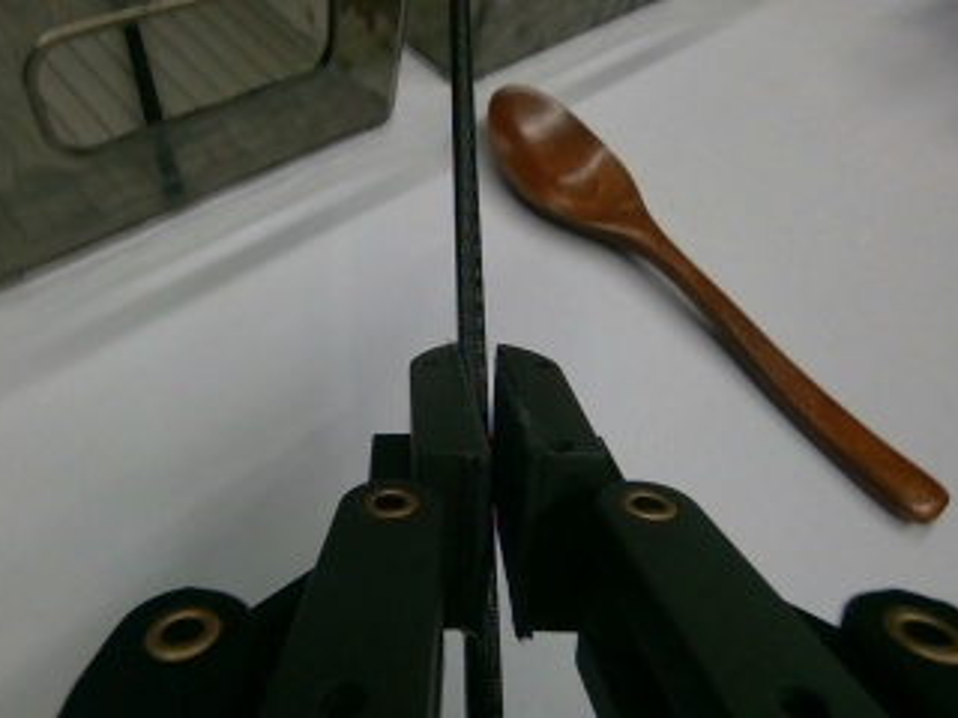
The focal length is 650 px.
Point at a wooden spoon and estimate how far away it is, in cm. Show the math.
Position in the image: (687, 282)
Edge pixels: (490, 98), (914, 521)
Size in pixels = sqrt((914 - 490)^2 + (521 - 98)^2) = 599 px
Physical size ≈ 18.4 cm
Distance = focal length * physical size / size in pixels = 650 * 18.4 / 599 = 20.0 cm
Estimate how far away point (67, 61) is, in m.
0.232
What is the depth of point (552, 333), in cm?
20.1
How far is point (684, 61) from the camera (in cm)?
29.5
